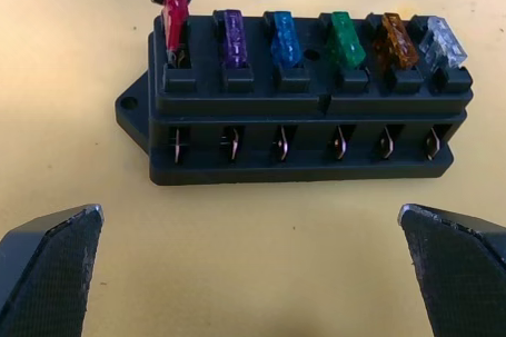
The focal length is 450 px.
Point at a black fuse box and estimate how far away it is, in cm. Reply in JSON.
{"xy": [317, 119], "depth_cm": 13.6}
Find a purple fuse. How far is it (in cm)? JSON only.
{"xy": [234, 43], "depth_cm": 13.0}
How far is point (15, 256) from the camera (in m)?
0.070
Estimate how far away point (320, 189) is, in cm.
14.8
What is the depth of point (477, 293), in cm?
7.5
